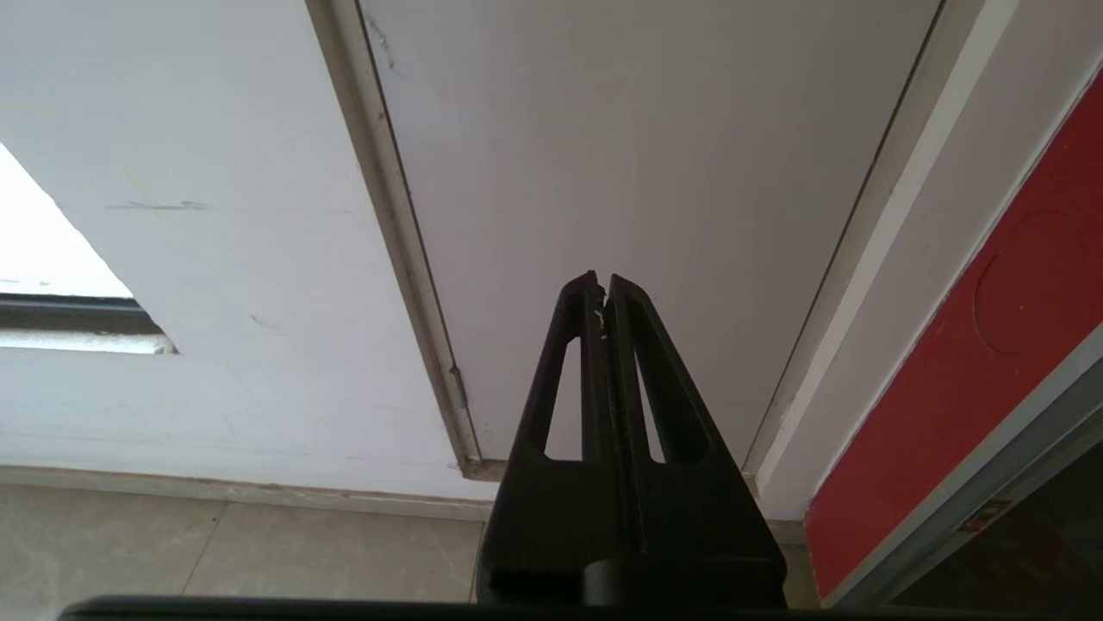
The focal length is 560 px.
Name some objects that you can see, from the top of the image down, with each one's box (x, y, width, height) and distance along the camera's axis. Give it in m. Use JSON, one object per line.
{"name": "white door", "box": [362, 0, 576, 462], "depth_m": 0.587}
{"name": "red panel", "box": [806, 81, 297, 514], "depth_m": 0.513}
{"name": "window", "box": [0, 144, 175, 210], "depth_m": 0.941}

